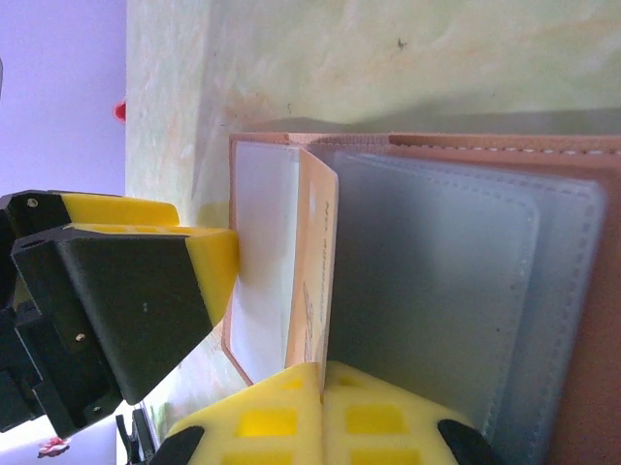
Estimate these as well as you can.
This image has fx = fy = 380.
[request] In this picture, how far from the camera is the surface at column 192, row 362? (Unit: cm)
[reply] 24.7 cm
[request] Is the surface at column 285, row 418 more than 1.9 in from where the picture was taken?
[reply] Yes
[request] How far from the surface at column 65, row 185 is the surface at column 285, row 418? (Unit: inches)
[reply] 23.0 in
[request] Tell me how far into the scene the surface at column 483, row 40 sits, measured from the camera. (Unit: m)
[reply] 0.071 m
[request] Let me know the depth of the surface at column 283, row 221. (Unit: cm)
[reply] 13.0 cm
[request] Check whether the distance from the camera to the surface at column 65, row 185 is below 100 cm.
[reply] Yes
